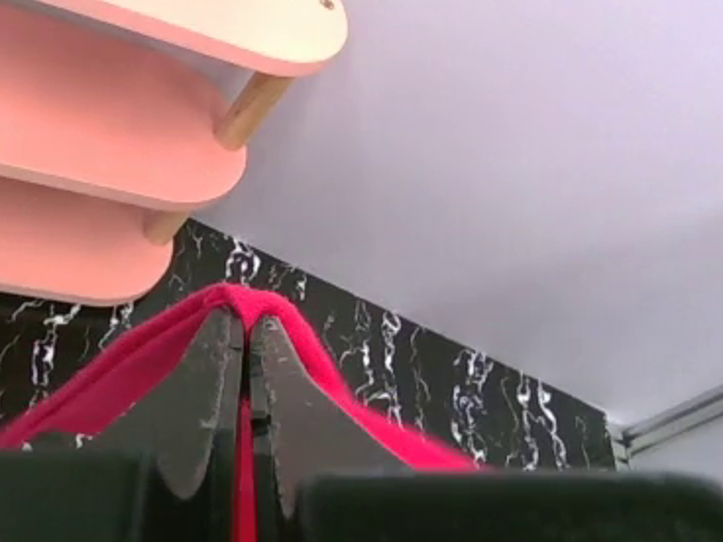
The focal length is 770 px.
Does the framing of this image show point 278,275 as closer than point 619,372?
Yes

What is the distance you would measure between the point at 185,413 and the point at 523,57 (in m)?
0.667

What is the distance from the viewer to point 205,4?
50.0 cm

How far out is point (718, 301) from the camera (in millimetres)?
957

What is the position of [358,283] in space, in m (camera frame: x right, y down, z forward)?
(-0.006, 0.015, 0.962)

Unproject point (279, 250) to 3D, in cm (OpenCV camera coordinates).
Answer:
(-9.9, -2.5, 91.9)

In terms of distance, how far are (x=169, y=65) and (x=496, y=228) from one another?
40.0 centimetres

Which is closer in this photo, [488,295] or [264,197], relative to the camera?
[264,197]

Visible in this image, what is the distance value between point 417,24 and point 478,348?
504mm

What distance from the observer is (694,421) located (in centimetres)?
111.0

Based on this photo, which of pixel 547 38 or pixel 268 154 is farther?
pixel 268 154

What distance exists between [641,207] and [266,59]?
1.607ft

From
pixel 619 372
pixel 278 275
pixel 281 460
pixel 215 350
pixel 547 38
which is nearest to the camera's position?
pixel 281 460

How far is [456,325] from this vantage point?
101.7cm

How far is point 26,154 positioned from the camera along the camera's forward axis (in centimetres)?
54.7

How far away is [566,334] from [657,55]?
1.374 feet

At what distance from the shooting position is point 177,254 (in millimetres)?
838

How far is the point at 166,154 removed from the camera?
63.3 centimetres

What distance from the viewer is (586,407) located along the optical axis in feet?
3.720

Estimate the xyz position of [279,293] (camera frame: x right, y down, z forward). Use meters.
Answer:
(-0.097, 0.026, 0.900)

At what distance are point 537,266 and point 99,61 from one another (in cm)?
54.2

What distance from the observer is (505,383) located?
3.469 ft

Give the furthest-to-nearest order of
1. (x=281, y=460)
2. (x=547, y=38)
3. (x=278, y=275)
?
1. (x=278, y=275)
2. (x=547, y=38)
3. (x=281, y=460)
